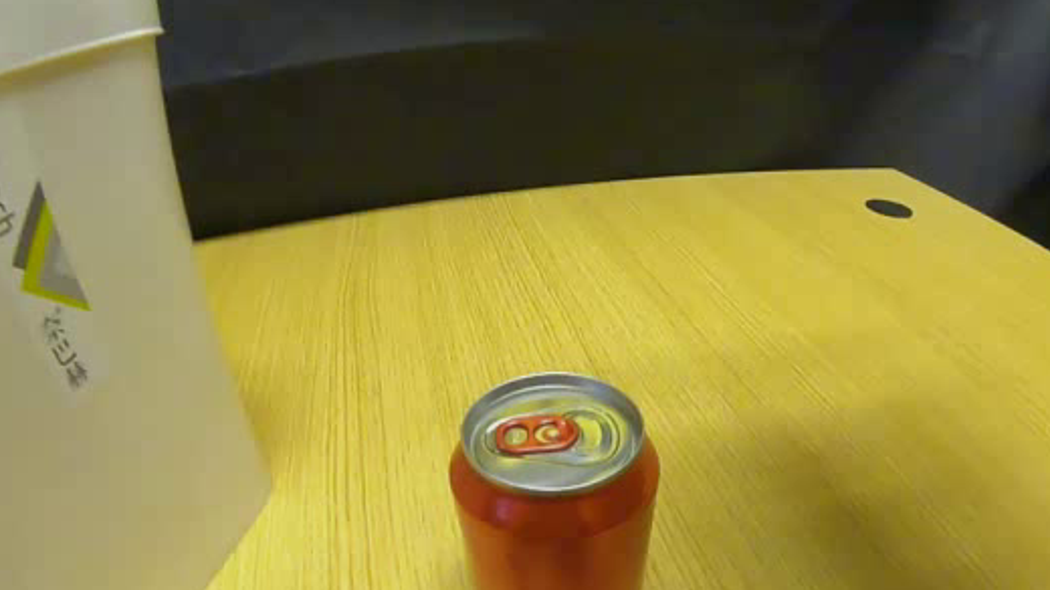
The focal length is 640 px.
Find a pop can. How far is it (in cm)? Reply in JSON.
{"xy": [554, 522], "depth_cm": 15.8}
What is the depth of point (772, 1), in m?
0.502
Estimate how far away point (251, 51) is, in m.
0.410
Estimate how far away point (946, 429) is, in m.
0.303
